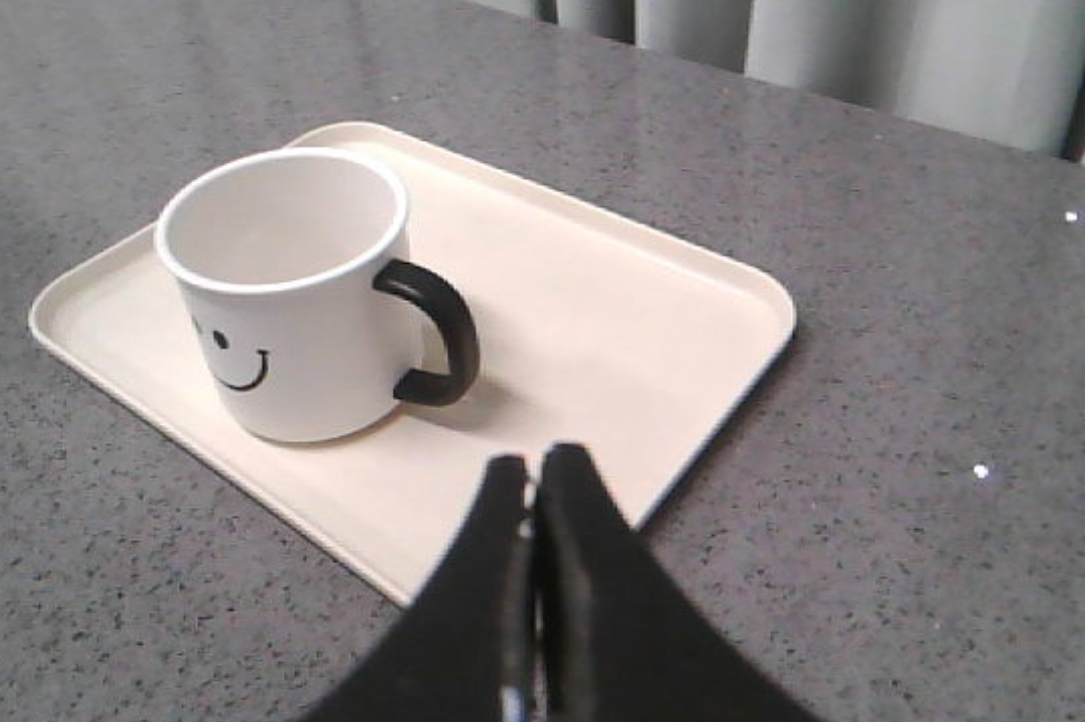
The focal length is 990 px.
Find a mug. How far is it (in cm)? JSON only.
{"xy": [283, 245], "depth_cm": 42.5}
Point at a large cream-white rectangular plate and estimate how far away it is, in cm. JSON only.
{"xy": [624, 335], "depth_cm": 44.2}
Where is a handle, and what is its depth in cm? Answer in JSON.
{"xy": [408, 281], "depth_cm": 36.1}
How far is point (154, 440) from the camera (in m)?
0.41
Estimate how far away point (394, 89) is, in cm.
64.2
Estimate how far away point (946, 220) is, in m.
0.50
